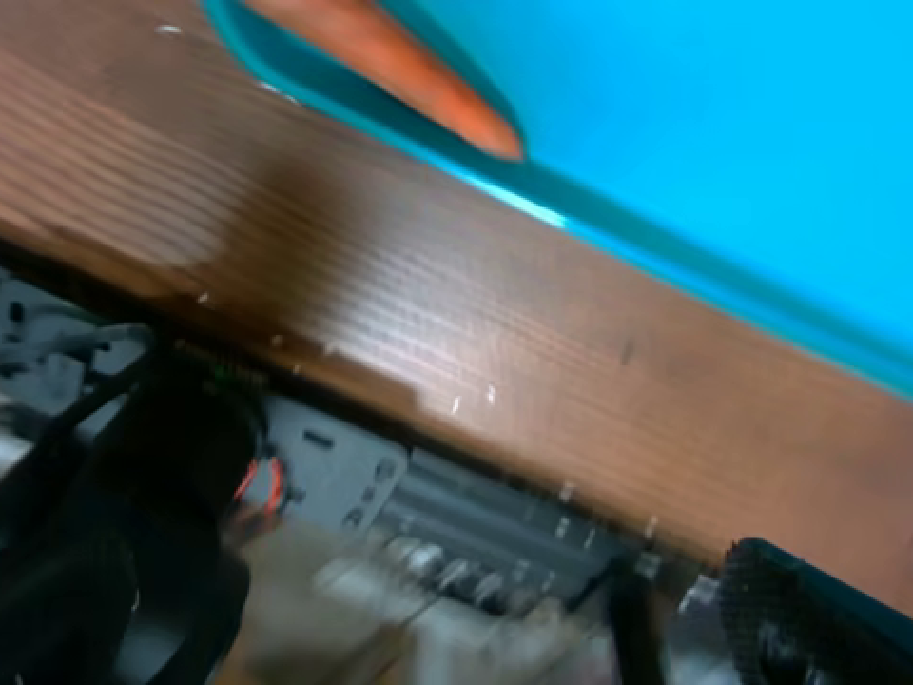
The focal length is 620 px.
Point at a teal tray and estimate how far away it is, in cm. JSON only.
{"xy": [780, 143], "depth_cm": 23.4}
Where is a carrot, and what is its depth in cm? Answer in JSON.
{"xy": [345, 27], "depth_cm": 20.9}
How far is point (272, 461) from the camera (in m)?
0.303
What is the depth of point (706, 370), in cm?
28.7
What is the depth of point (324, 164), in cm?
25.4
